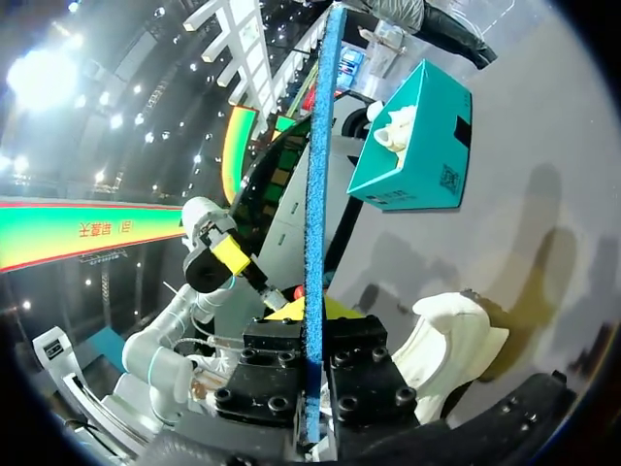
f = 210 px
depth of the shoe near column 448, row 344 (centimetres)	13.3
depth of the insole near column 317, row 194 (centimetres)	7.0
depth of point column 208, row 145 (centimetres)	588.0
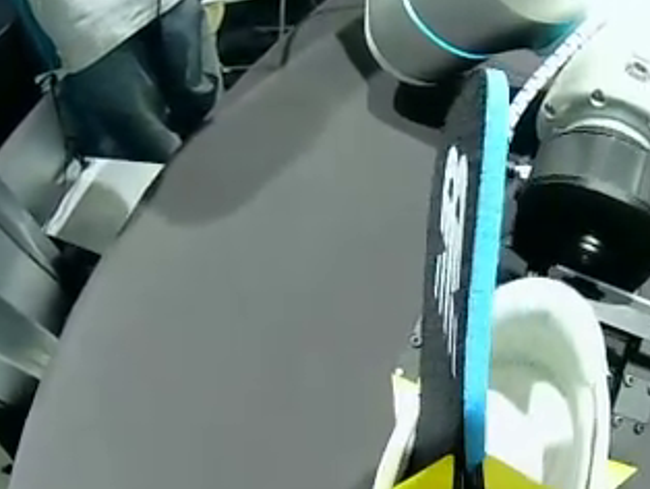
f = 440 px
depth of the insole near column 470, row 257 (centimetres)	10.1
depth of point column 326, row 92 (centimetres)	43.2
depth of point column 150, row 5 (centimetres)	84.8
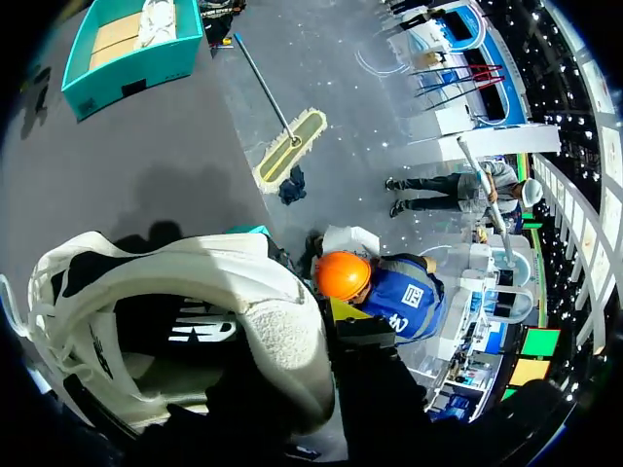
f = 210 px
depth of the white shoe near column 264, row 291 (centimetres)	6.8
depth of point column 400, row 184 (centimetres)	210.9
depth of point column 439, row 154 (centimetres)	357.2
